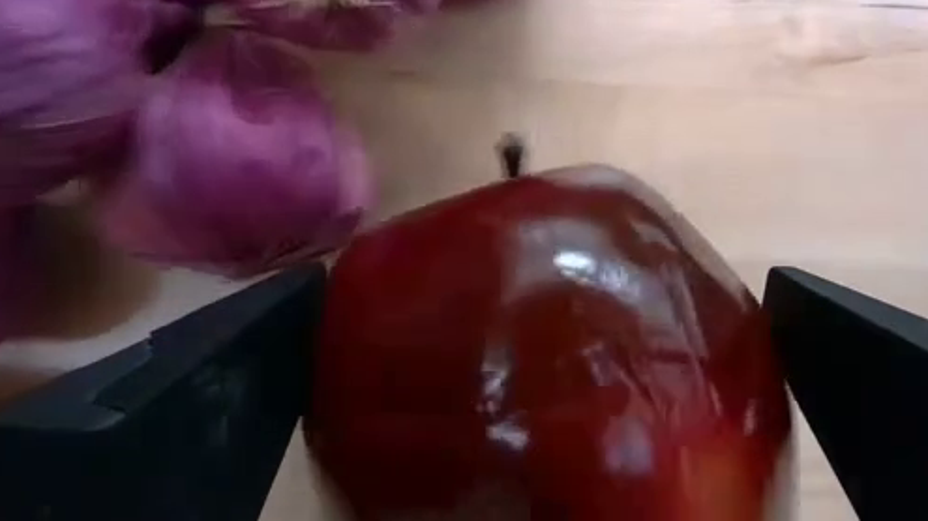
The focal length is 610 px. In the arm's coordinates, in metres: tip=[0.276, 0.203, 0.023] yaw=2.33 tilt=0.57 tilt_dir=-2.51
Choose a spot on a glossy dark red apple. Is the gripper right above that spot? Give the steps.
Glossy dark red apple: pixel (546, 343)
Where the gripper would land: (560, 294)
Offset right in the picture ≈ -0.006 m
Offset up in the picture ≈ -0.008 m
Picture right, in the arm's axes = (cos(yaw), sin(yaw)) = (cos(2.33), sin(2.33)) = (-0.688, 0.725)
Picture up, in the arm's axes = (-sin(yaw), cos(yaw)) = (-0.725, -0.688)
Move = offset right · picture right + offset up · picture up = -0.006 · (-0.688, 0.725) + (-0.008) · (-0.725, -0.688) = (0.010, 0.001) m
New position = tip + move = (0.276, 0.203) + (0.010, 0.001) = (0.286, 0.204) m
Length of the move = √(0.010² + 0.001²) = 0.010 m
Lined up (within 0.02 m)? 0.010 < 0.02, so yes
